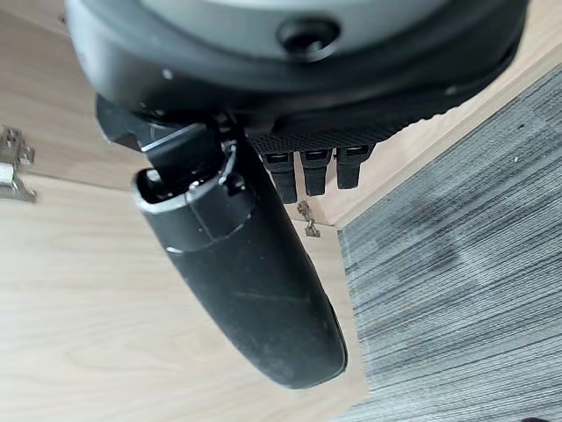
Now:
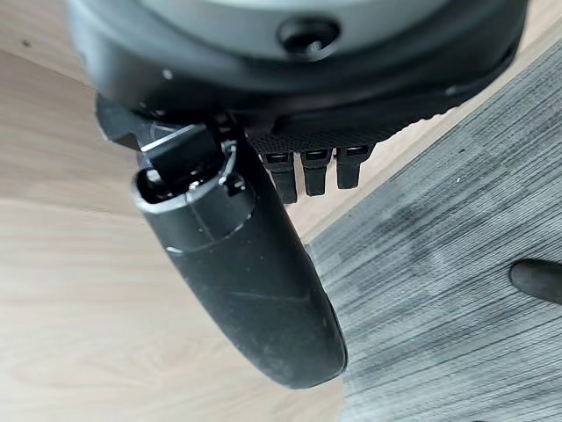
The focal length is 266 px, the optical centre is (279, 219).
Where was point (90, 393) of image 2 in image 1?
[137, 375]
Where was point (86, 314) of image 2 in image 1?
[131, 297]
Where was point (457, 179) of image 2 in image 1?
[514, 159]
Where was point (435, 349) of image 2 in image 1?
[485, 342]
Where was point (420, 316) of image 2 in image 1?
[467, 307]
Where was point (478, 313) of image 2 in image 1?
[534, 305]
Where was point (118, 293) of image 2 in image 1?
[160, 276]
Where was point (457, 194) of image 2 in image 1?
[515, 175]
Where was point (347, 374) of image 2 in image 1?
[383, 364]
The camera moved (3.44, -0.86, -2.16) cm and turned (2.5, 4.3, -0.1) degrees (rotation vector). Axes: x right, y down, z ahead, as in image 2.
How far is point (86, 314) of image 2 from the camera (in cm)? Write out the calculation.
In image 1: (131, 297)
Lens distortion: small
With the camera's turn undone = (131, 297) rotated by (-2.5, -4.3, 0.1) degrees = (101, 314)
Shift in x = 101 - 86 = 15 px
Pixels from centre = 101 - 279 = -178 px
Depth = (focal length * move right - pixels from centre * move ahead) / shift = (266 * 3.44 - (-178) * (-2.16)) / 15 = (915.04 - 384.48) / 15 = 530.56 / 15 = 35.4 cm
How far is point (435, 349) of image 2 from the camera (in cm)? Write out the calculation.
In image 1: (485, 342)
Lens distortion: small
With the camera's turn undone = (485, 342) rotated by (-2.5, -4.3, 0.1) degrees = (458, 350)
Shift in x = 458 - 435 = 23 px
Pixels from centre = 458 - 279 = 179 px
Depth = (focal length * move right - pixels from centre * move ahead) / shift = (266 * 3.44 - 179 * (-2.16)) / 23 = (915.04 - (-386.64)) / 23 = 1301.68 / 23 = 56.6 cm
